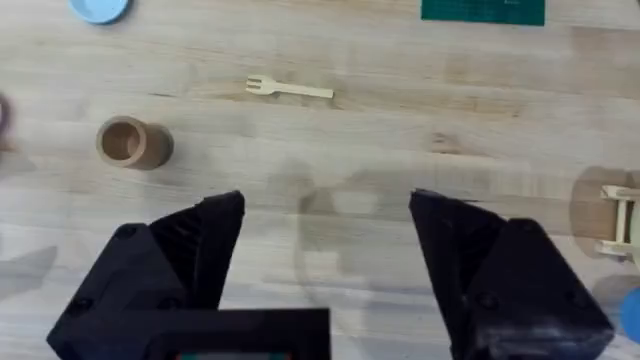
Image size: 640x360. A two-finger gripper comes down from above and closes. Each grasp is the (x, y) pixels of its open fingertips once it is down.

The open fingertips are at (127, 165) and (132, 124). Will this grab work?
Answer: No

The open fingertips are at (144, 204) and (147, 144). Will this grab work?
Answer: No

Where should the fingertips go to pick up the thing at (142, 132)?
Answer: [[126, 176], [145, 113]]

